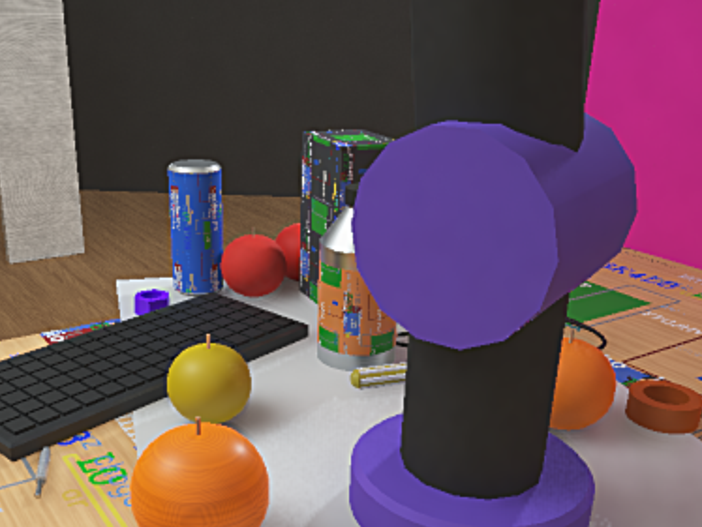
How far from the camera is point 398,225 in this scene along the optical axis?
402mm

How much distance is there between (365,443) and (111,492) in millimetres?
162

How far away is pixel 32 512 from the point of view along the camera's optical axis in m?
0.46

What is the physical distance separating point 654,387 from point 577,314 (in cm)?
20.2

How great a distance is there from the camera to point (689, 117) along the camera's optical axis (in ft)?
3.20

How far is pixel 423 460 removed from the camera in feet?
1.48

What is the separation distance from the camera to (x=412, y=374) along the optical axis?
1.476 feet

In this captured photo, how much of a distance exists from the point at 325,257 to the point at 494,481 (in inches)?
10.67

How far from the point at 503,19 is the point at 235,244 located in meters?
0.49

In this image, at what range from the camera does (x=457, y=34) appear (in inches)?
15.08

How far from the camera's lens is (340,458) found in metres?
0.54

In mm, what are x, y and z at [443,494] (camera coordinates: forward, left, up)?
(444, -51, -128)

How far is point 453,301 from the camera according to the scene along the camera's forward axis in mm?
395

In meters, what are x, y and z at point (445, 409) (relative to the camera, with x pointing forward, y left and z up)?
(0.433, -0.050, -0.079)
